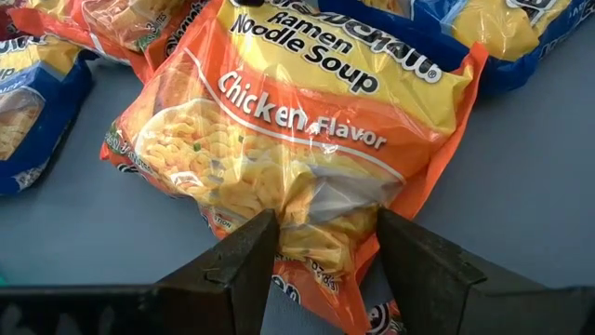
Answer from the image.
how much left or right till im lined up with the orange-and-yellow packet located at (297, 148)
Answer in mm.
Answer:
Maybe 11 mm left.
